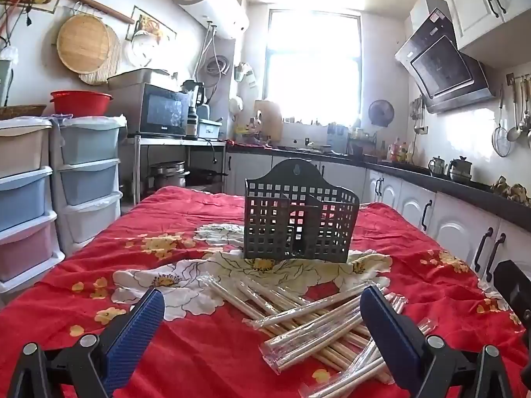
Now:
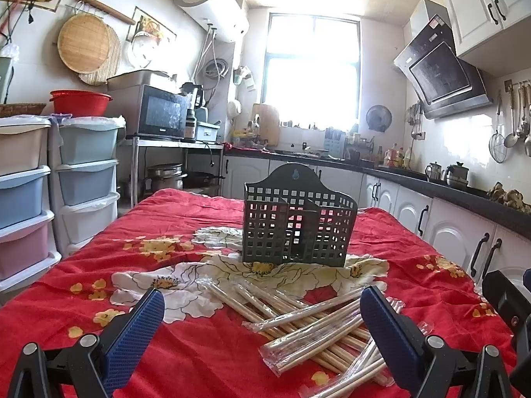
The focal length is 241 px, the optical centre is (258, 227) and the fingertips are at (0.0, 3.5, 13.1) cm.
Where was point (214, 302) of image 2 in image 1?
[215, 299]
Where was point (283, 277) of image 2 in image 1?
[285, 273]
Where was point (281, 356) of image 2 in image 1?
[282, 353]
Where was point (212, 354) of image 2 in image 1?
[212, 351]
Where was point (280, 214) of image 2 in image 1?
[282, 210]
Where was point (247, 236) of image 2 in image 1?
[248, 232]
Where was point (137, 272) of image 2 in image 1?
[138, 270]
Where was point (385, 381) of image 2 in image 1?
[387, 379]
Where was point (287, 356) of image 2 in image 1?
[287, 353]
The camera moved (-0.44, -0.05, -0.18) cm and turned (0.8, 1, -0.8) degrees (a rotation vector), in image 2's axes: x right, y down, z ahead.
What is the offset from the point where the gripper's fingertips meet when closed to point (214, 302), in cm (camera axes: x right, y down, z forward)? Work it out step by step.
In image 1: (215, 299)
Lens distortion: small
Without the rotation = (215, 299) rotated by (-0.8, -1, 0.8) degrees = (209, 302)
Disparity in x = 209 - 214 = -5 px, too small to triangulate
Depth: about 26.9 cm
Right of the camera: about -5.2 cm
Down from the camera: about 8.9 cm
From the fingertips = (right, down, depth) - fingertips = (-5.2, 8.9, 26.9) - (0.0, 3.5, 13.1) = (-5.2, 5.4, 13.8) cm
If I closed now, would that point be between the fingertips? no
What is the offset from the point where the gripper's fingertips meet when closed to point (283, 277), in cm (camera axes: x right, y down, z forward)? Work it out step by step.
In image 1: (285, 273)
Lens distortion: small
Without the rotation = (285, 273) rotated by (-0.8, -1, 0.8) degrees = (280, 277)
Disparity in x = 280 - 283 = -3 px, too small to triangulate
Depth: about 33.3 cm
Right of the camera: about 3.5 cm
Down from the camera: about 7.1 cm
From the fingertips = (right, down, depth) - fingertips = (3.5, 7.1, 33.3) - (0.0, 3.5, 13.1) = (3.5, 3.6, 20.2) cm
If I closed now, would that point be between the fingertips? no
